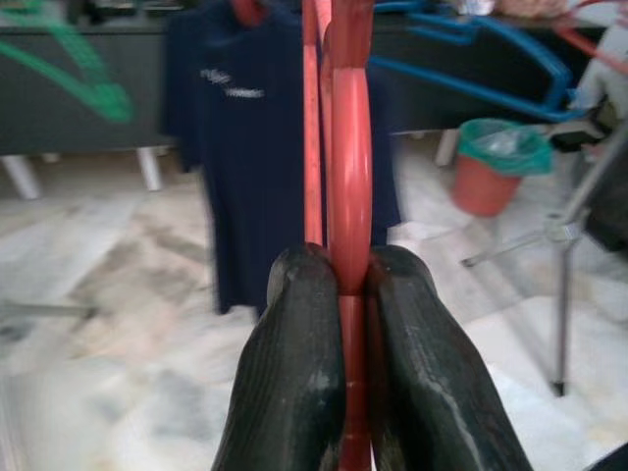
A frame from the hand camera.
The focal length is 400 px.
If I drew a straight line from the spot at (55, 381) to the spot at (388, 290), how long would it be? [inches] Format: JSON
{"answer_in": 39.9}
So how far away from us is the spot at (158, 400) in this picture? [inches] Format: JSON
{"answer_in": 32.6}
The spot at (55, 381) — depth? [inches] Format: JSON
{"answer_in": 33.2}
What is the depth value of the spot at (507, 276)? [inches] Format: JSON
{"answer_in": 44.3}
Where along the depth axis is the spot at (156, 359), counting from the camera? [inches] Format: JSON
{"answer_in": 35.0}
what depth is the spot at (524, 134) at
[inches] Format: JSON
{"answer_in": 49.5}
